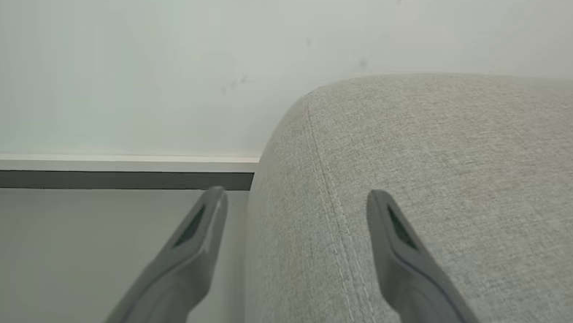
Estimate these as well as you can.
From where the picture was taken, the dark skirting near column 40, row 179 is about 61 cm away.
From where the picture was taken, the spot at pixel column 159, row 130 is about 58 cm away.
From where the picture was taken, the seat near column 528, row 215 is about 15 cm away.
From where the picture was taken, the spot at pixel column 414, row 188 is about 17 cm away.
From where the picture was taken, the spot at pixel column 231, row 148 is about 61 cm away.
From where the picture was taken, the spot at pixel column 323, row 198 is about 19 cm away.
